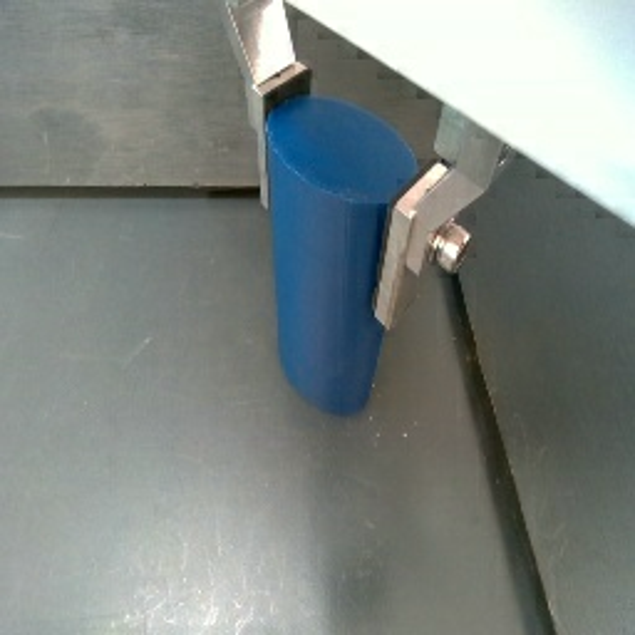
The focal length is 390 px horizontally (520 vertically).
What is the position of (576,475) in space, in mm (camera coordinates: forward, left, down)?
(150, -104, 45)

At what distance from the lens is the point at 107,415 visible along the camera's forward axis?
0.19m

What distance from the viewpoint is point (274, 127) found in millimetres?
140

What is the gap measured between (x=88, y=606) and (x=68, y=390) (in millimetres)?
80

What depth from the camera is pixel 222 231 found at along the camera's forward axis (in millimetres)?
249

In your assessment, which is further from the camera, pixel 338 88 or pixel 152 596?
pixel 338 88

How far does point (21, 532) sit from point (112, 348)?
0.07m

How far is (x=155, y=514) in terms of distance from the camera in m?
0.17

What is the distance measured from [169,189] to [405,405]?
0.623ft

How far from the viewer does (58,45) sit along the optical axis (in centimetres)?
24.2

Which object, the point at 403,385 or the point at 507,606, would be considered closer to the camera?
the point at 507,606

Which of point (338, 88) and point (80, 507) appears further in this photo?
point (338, 88)

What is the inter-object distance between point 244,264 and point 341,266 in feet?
0.36

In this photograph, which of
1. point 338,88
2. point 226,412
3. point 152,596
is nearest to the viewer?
point 152,596

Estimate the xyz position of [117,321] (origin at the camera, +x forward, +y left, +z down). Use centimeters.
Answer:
(21.5, 10.7, 0.0)

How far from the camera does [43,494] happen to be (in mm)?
170

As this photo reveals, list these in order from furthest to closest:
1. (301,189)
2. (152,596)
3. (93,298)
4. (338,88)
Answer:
(338,88) > (93,298) > (152,596) > (301,189)

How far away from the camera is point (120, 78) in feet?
0.80

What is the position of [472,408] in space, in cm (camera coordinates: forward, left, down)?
(19.4, -8.1, 3.3)

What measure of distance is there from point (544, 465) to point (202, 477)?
0.481ft

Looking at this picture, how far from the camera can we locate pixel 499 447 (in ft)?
0.59

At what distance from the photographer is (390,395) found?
19.6 centimetres

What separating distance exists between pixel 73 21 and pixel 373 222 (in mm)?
232
